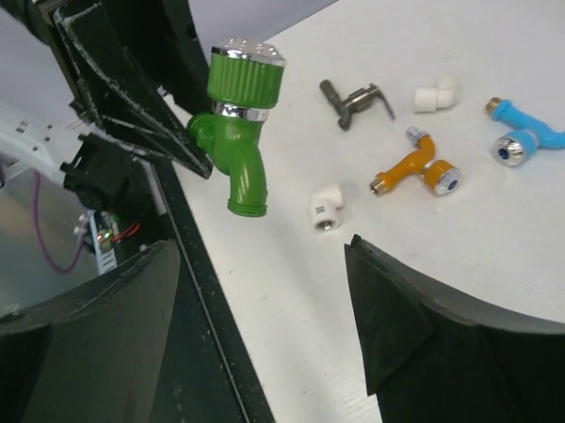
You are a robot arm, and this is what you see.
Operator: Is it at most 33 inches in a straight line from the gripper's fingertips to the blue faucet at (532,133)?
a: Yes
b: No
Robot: a: Yes
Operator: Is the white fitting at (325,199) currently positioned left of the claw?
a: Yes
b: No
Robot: b: No
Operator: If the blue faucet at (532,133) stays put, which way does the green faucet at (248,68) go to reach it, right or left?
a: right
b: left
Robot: a: right
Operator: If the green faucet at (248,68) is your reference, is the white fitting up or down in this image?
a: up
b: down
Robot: b: down
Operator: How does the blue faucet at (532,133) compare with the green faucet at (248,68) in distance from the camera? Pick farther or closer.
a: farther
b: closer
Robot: a: farther
